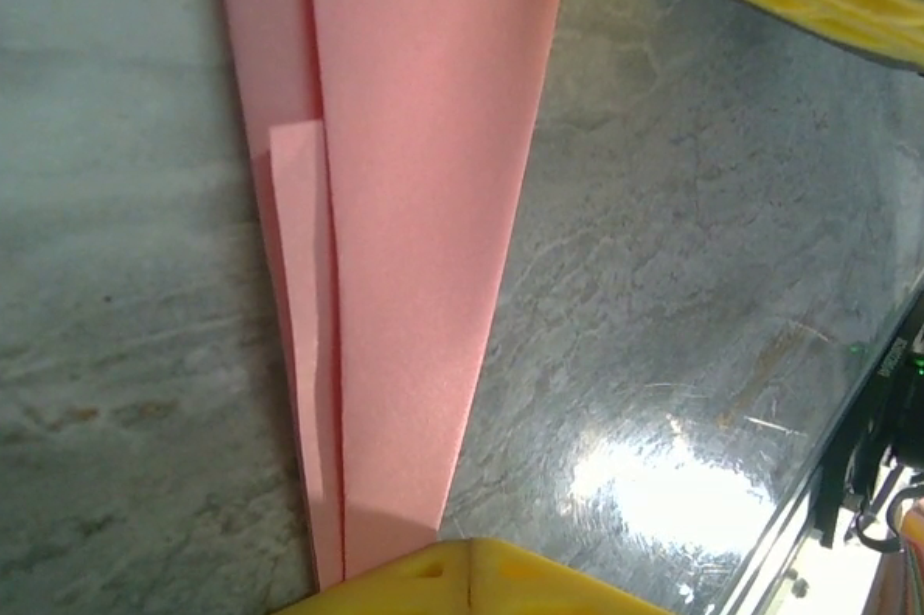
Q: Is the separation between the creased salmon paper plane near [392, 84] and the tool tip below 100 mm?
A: yes
